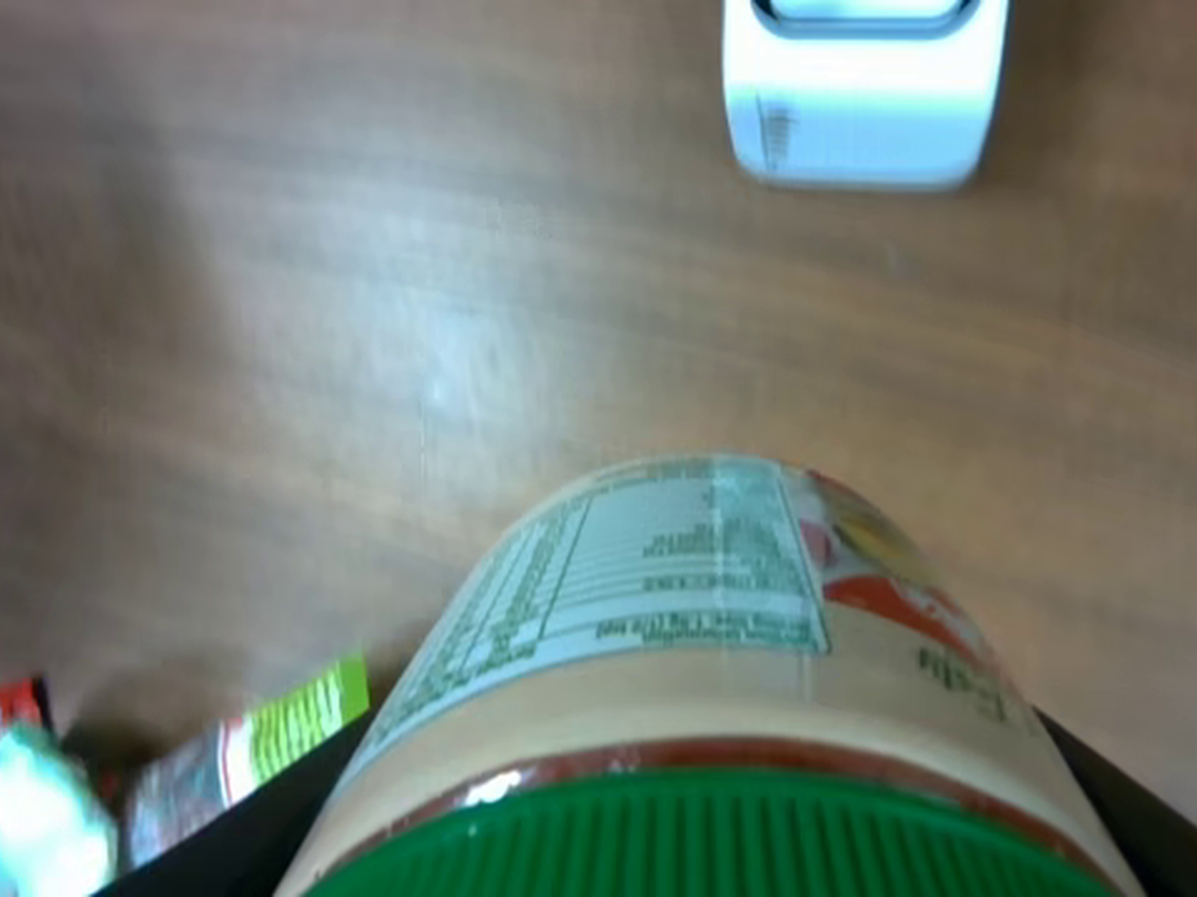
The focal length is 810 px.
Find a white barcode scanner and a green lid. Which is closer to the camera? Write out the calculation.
White barcode scanner: at (861, 75), depth ≈ 25.9 cm
Green lid: at (667, 833), depth ≈ 4.9 cm
Compare the depths: 4.9 < 25.9
Closer to the camera: green lid
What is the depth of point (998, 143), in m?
0.312
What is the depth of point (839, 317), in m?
0.318
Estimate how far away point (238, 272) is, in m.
0.363
